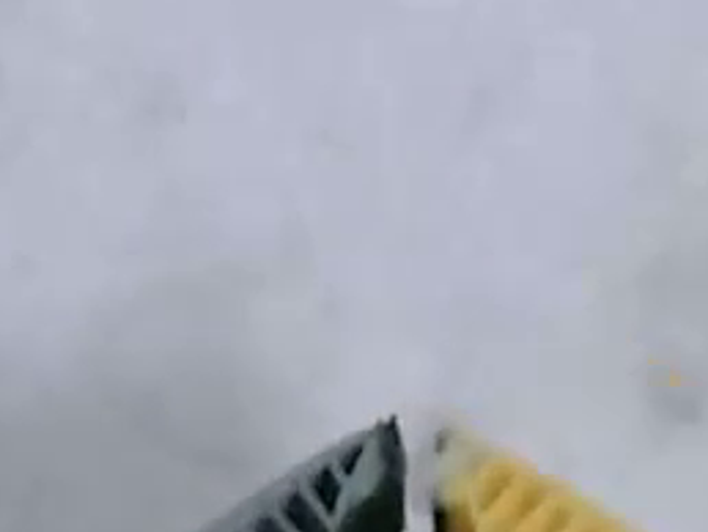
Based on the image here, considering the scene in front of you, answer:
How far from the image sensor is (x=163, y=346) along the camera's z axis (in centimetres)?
16.8

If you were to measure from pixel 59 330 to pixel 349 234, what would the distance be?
0.040 meters

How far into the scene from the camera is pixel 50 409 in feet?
0.543

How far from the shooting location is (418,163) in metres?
0.175

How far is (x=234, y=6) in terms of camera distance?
18.6 centimetres

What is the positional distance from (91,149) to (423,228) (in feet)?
0.158

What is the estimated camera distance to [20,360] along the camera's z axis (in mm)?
168

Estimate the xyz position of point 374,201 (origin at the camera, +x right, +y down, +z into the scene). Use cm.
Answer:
(0.3, -0.9, 17.3)

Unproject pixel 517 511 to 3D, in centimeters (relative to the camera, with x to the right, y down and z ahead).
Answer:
(1.5, 2.2, 11.3)

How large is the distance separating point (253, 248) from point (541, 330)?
0.041 metres

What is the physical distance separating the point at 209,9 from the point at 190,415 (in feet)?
0.201

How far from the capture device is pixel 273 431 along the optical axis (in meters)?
0.163

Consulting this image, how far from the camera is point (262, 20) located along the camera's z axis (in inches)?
7.26

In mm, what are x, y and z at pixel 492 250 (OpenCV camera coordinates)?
(19, -2, 169)

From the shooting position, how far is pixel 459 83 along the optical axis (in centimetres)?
17.9

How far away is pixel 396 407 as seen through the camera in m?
0.163
